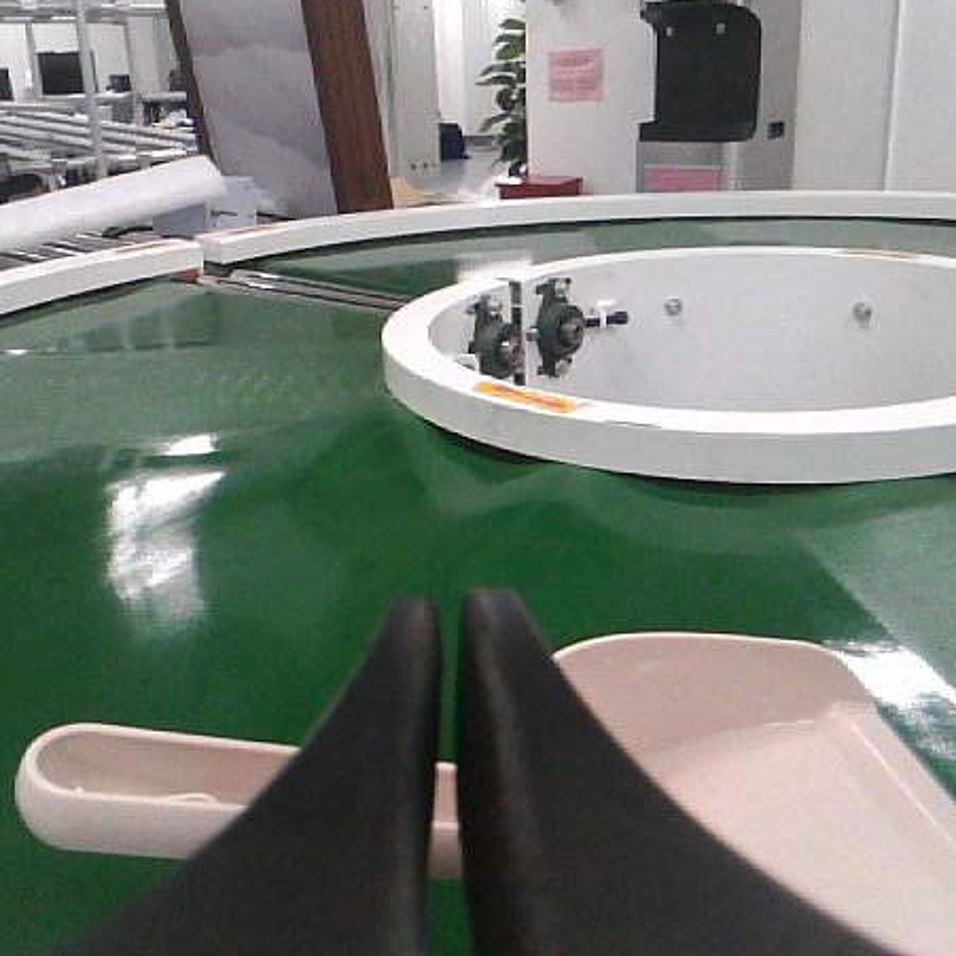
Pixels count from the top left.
how much further does the gripper need to advance to be level with the dustpan seen at <793, 774>
Answer in millimetres. Digits only. 193
The dustpan seen at <793, 774> sideways from the fingers: how far? Answer in millimetres. Digits only. Positive means right. +127
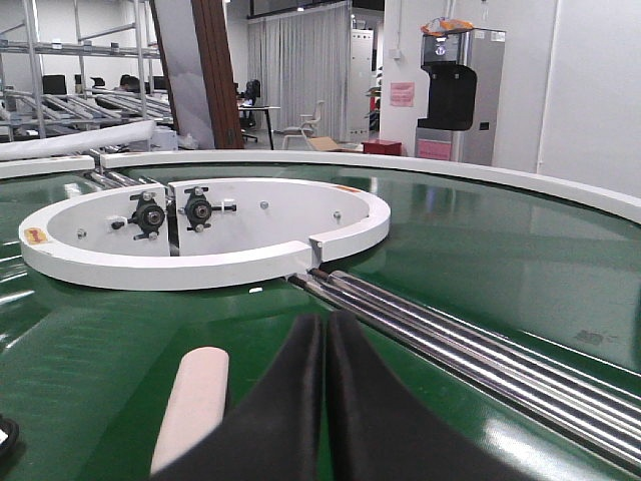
how much further does the gripper need to advance to be level with the broom seen at <189, 402>
Answer in millimetres. Digits only. 166
The broom seen at <189, 402> sideways from the fingers: how far? Answer in millimetres. Digits only. Positive means right. -85
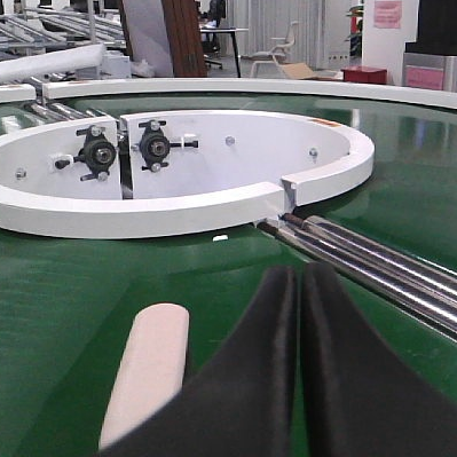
how much further does the gripper need to advance to be level with the long slim beige plastic broom seen at <146, 372>
Answer in millimetres. Digits only. 160
The long slim beige plastic broom seen at <146, 372> sideways from the fingers: how far? Answer in millimetres. Digits only. Positive means right. -83
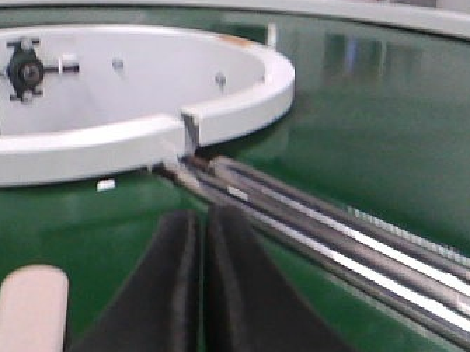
how much further does the gripper need to advance to be level with the broom seen at <21, 340>
Answer in millimetres. Digits only. 167
The broom seen at <21, 340> sideways from the fingers: how far? Answer in millimetres. Digits only. Count right as positive. -82
